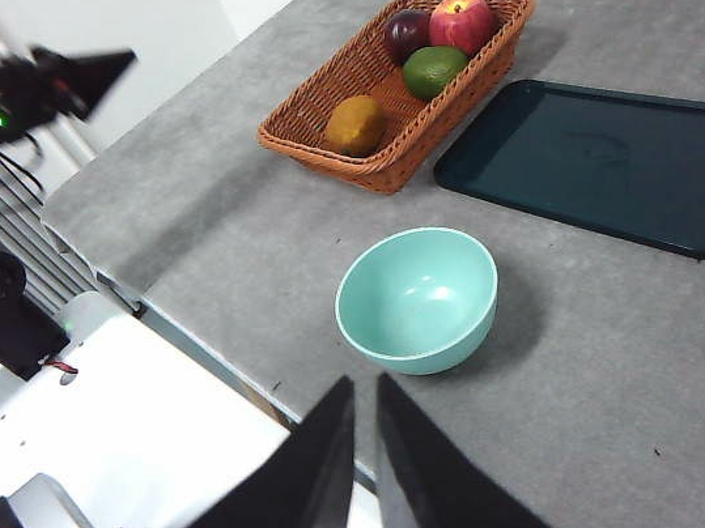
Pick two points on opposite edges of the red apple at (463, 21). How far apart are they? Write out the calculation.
True size ≈ 6.2 cm
Opposite edges: (441, 45), (484, 1)
Size in the image = √((484 - 441)² + (45 - 1)²) = 62 px
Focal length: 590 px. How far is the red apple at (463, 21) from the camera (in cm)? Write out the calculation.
Depth = focal length · true size / size in the image = 590 · 6.2 / 62 = 59.0 cm
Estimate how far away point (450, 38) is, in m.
0.620
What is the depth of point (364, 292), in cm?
46.3
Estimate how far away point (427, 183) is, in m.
0.575
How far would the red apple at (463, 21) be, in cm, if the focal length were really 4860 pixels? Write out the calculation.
Depth = focal length · true size / size in the image = 4860 · 6.2 / 62 = 486.0 cm
